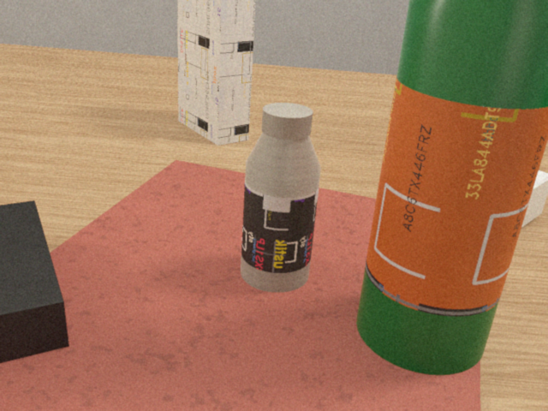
In this image, the depth of the bottle at (280, 200) is roughly 338 millimeters.
Measured point to point, the bottle at (280, 200) and the spot at pixel (289, 280) are 59 millimeters apart.
From the lens, the spot at pixel (236, 240) is about 424 millimeters away.
